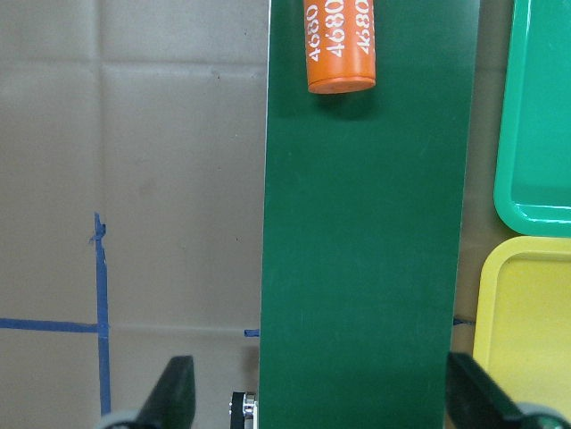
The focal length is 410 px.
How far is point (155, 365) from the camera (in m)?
0.407
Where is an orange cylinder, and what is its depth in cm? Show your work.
Pixel: (340, 26)
Edges: (306, 47), (374, 44)
Span in the image = sqrt((374 - 306)^2 + (47 - 44)^2) = 68 px
Real span ≈ 4.4 cm
Distance = focal length * real span / span in the image = 410 * 4.4 / 68 = 26.5 cm
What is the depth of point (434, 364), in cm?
32.3
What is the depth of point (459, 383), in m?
0.134
